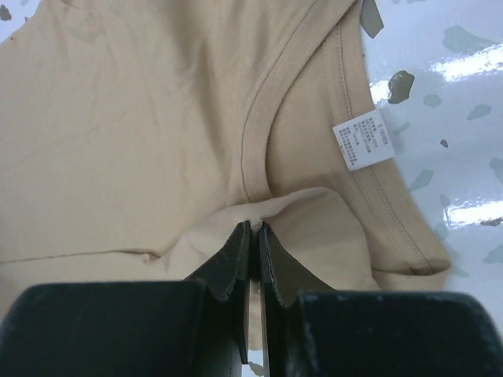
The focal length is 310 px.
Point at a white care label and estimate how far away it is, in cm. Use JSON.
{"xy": [362, 137], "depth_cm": 19.6}
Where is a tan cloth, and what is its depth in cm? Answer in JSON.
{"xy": [154, 115], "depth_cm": 26.4}
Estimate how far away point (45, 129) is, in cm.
33.3
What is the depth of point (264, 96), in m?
0.218
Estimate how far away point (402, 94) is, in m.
0.182
